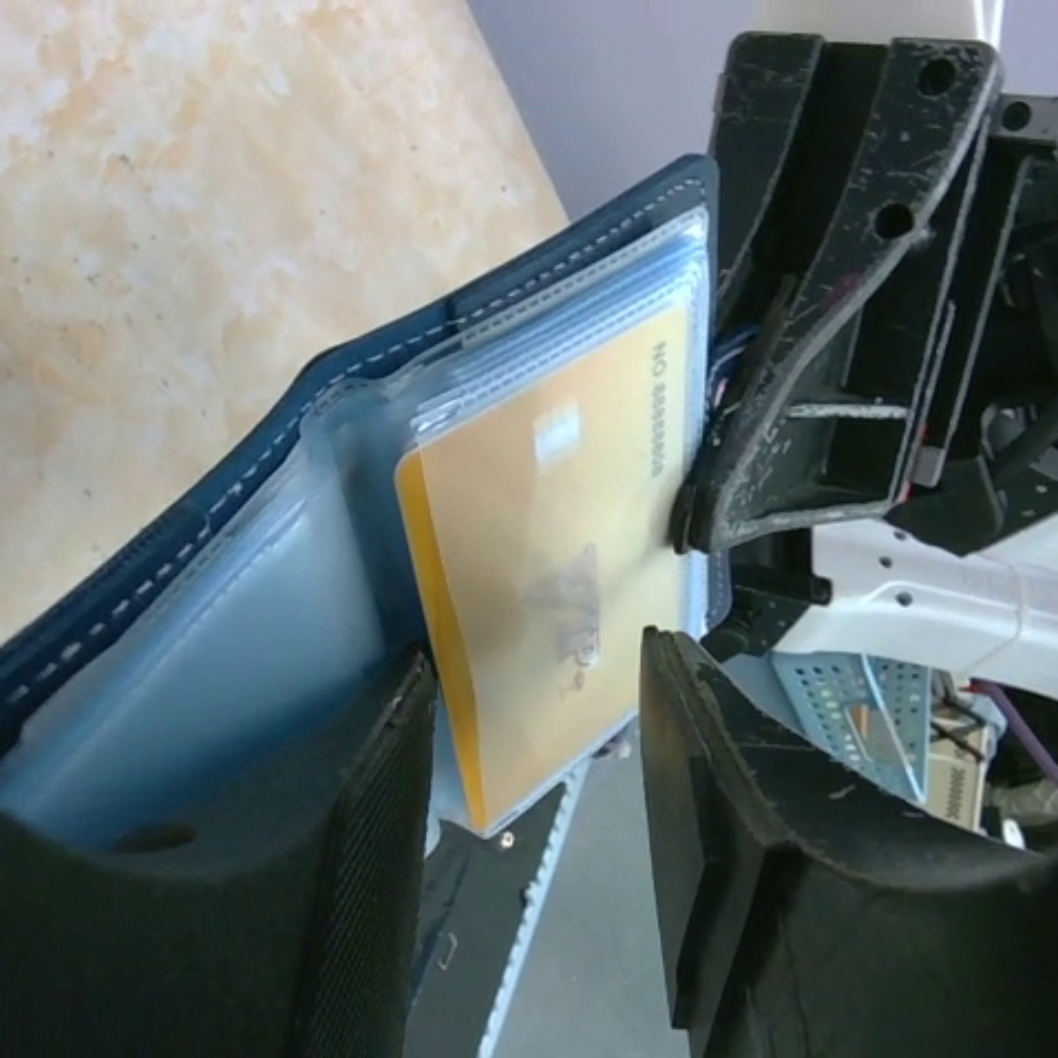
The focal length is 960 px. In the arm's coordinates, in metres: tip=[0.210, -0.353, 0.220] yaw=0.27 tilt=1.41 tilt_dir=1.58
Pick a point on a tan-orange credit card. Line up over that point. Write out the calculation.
Tan-orange credit card: pixel (537, 487)
Going straight down, the gripper lands at: (545, 654)
Gap right in the picture ≈ -0.021 m
Gap up in the picture ≈ 0.018 m
Picture right, in the arm's axes = (cos(yaw), sin(yaw)) = (cos(0.27), sin(0.27)) = (0.964, 0.267)
Picture up, in the arm's axes = (-sin(yaw), cos(yaw)) = (-0.267, 0.964)
Move = gap right × picture right + gap up × picture up = -0.021 × (0.964, 0.267) + 0.018 × (-0.267, 0.964) = (-0.025, 0.012) m
Target = tip + move = (0.210, -0.353) + (-0.025, 0.012) = (0.185, -0.341) m
Distance to move = √((-0.025)² + 0.012²) = 0.028 m
Lined up before moving (within 0.02 m)? 0.028 ≥ 0.02, so no
